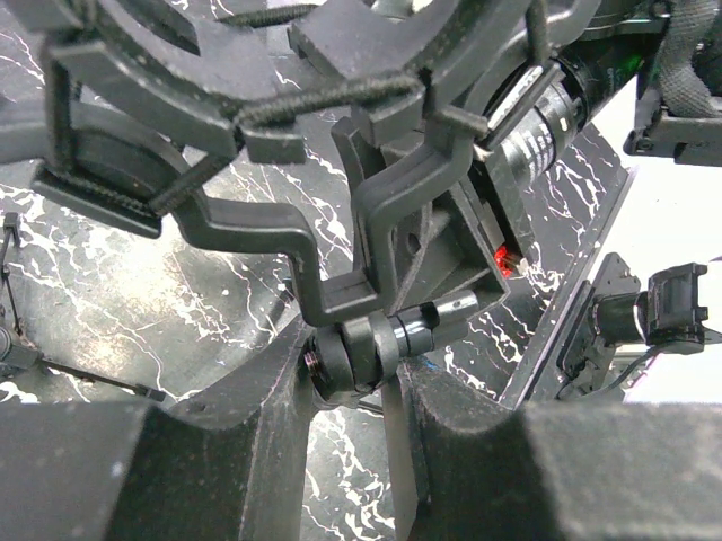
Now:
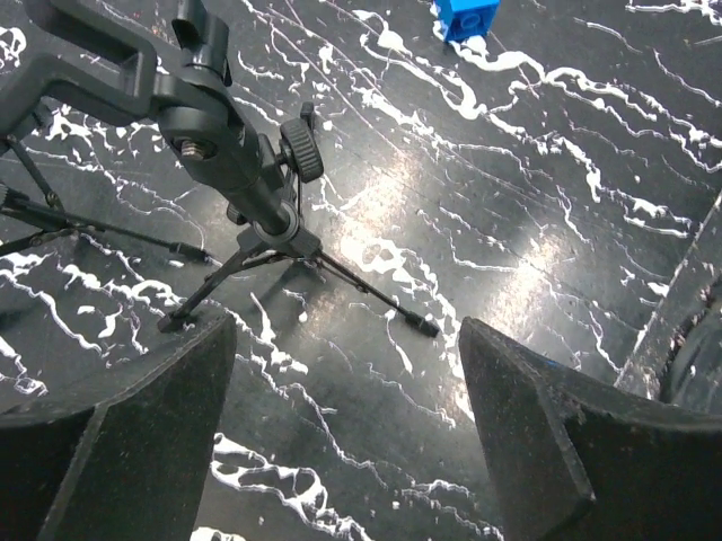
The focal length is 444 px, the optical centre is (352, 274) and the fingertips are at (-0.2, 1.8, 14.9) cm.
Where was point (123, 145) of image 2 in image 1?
[91, 267]
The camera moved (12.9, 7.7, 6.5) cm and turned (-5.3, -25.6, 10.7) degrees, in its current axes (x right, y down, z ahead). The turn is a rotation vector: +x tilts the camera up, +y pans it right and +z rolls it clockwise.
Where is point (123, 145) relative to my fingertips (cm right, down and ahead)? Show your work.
Match in image 1: (91, 267)
Lens distortion: small
Corrected for the turn = (91, 267) rotated by (5.3, 25.6, -10.7) degrees = (312, 254)
Shift in x = 312 - 123 = 189 px
Pixels from centre = 312 - 352 = -40 px
Depth = (focal length * move right - pixels from centre * move ahead) / shift = (444 * 12.9 - (-40) * 6.5) / 189 = (5727.6 - (-260)) / 189 = 5987.6 / 189 = 31.7 cm
Right of the camera: about -16.6 cm
Down from the camera: about -9.3 cm
From the fingertips = (right, down, depth) - fingertips = (-16.6, -9.3, 31.7) - (-0.2, 1.8, 14.9) = (-16.4, -11.1, 16.8) cm
Between the fingers? no
